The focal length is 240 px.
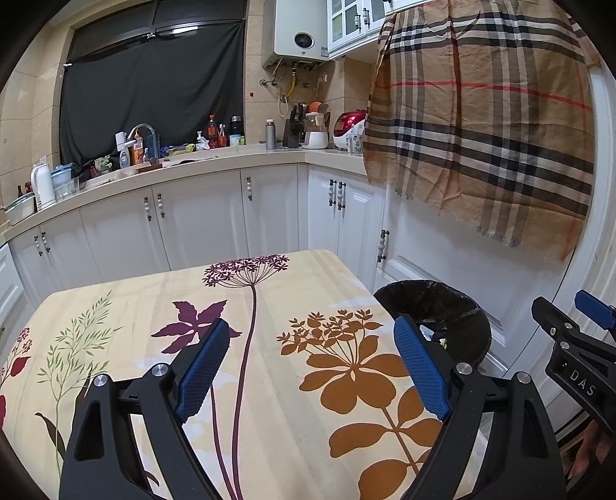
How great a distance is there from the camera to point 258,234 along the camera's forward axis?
121.4cm

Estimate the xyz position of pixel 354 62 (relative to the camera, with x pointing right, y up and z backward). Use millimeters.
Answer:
(280, 1270, -1125)

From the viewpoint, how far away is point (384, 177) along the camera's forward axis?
63.4 cm

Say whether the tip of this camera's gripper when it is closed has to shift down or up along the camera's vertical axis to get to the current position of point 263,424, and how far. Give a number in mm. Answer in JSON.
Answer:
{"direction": "down", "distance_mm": 125}

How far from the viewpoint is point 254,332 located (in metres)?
0.294

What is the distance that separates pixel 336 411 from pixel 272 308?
18.2 centimetres

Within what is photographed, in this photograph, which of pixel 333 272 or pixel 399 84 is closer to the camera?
pixel 333 272

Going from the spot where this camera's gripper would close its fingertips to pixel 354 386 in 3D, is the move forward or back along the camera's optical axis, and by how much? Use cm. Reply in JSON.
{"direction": "forward", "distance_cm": 9.2}

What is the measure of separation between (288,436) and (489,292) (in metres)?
0.529

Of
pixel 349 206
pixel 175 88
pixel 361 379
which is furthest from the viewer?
pixel 175 88

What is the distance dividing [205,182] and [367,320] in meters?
0.970

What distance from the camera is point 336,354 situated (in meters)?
0.264

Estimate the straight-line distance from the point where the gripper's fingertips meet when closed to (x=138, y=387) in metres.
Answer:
0.096

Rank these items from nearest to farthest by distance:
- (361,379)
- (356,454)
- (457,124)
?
1. (356,454)
2. (361,379)
3. (457,124)

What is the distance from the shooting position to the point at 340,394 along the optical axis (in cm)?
21.6

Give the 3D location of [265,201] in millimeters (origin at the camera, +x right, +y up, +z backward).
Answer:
(-228, 284, -1150)

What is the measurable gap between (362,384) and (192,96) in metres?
1.777

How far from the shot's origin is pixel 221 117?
133.0 centimetres

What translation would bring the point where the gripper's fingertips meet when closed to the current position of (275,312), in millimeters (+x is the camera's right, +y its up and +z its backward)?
(-51, -43, -202)

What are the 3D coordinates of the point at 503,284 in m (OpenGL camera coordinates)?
(0.438, -0.060, -0.403)

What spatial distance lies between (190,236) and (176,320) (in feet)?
2.824

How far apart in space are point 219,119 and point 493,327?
180.0cm

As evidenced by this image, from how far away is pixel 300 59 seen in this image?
1.108 meters

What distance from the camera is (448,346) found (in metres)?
0.420

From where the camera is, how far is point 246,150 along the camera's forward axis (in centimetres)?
145.3

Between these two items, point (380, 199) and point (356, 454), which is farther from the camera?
point (380, 199)
